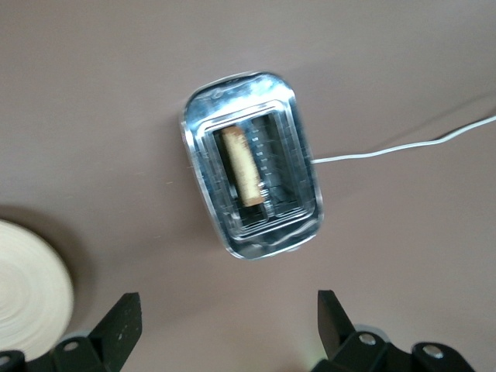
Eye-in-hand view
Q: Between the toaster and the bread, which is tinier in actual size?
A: bread
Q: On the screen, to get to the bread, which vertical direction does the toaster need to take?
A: up
